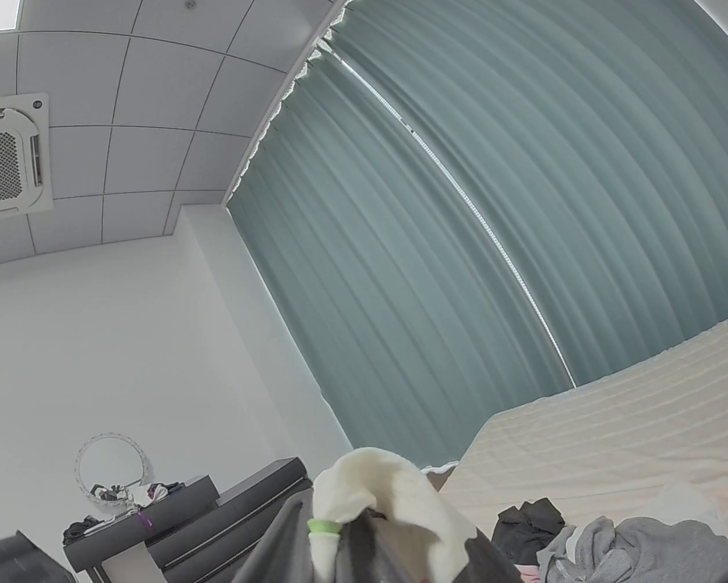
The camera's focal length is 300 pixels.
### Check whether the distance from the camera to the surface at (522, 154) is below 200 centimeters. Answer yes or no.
yes

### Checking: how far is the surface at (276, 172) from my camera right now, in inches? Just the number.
89.6

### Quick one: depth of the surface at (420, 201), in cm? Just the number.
163.7

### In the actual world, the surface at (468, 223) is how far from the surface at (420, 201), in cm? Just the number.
28.9

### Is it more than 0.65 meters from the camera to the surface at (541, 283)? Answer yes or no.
yes

